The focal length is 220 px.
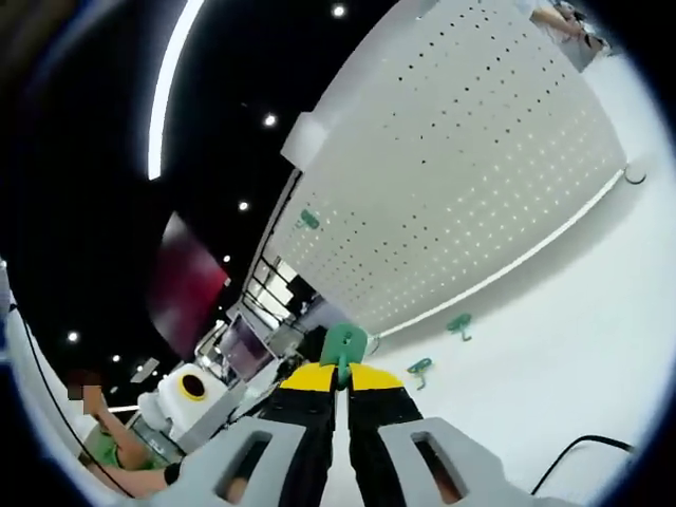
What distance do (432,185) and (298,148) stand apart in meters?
2.910

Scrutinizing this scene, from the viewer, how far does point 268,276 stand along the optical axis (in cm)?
539.4

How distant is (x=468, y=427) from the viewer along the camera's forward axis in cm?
16.5

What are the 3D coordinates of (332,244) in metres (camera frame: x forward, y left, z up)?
(0.454, 0.019, 0.034)

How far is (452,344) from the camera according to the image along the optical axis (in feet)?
1.003

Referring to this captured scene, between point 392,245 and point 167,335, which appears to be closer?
point 392,245

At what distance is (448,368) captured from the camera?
10.79 inches

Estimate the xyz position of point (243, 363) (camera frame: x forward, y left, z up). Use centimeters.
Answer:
(83.6, 43.0, -45.0)

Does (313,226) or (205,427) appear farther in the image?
(313,226)

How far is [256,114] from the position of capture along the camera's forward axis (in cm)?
229.3

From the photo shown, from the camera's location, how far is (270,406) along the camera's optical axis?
0.064 metres

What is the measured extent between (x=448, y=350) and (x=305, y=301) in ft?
9.230

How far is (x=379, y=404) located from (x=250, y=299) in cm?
640.9

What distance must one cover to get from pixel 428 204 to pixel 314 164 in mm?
207

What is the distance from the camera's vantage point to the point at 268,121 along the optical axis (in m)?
2.290

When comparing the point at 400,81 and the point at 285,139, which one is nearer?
the point at 400,81

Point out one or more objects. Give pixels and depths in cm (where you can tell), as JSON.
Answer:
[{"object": "white pegboard mounting plate", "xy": [466, 180], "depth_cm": 26.9}, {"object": "white table", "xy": [549, 349]}, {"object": "black cable", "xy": [606, 442]}]

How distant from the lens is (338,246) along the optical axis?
44.9 cm
